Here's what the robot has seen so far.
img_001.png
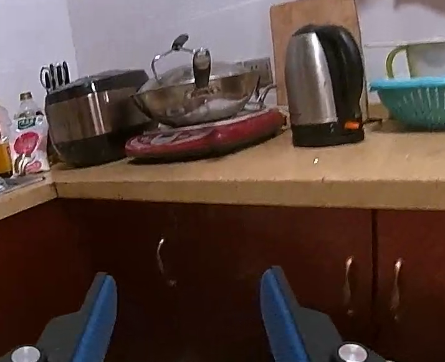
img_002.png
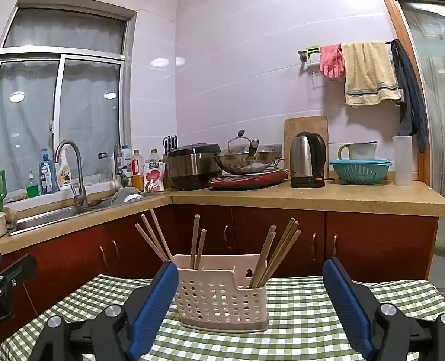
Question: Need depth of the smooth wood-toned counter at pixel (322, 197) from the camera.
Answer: Around 26.1 in

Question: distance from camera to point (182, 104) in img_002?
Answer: Around 71.2 in

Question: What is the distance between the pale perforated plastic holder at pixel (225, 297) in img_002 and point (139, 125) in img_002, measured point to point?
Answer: Around 59.3 in

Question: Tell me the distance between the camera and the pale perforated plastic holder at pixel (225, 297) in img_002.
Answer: Around 14.4 in

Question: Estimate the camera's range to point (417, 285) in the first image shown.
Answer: Around 18.5 in

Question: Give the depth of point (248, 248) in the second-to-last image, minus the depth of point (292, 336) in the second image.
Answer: 10.9 in

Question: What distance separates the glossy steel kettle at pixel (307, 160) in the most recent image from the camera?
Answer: Around 34.4 in

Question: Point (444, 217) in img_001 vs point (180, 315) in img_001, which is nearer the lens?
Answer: Point (444, 217) in img_001

